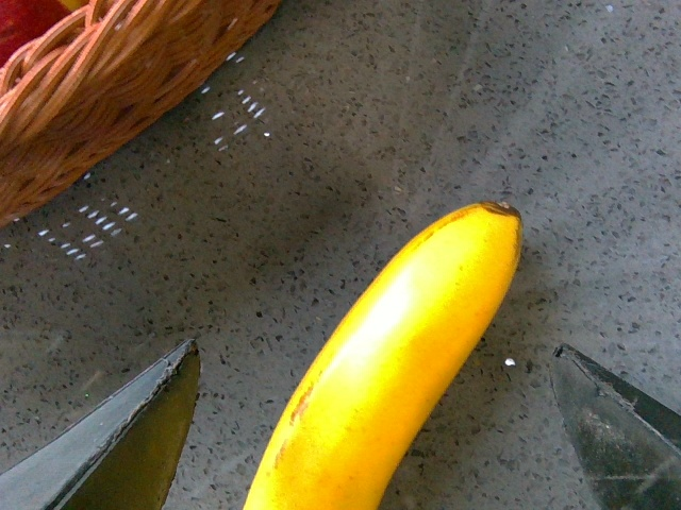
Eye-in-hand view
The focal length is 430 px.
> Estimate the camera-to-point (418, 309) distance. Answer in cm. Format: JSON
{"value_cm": 12.2}
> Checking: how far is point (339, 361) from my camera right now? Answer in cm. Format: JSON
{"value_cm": 12.3}
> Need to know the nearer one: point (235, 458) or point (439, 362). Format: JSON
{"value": "point (439, 362)"}
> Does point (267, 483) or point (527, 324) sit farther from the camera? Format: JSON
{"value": "point (527, 324)"}
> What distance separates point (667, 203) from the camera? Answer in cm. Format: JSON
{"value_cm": 15.3}
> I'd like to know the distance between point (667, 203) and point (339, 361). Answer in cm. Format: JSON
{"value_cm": 13.3}
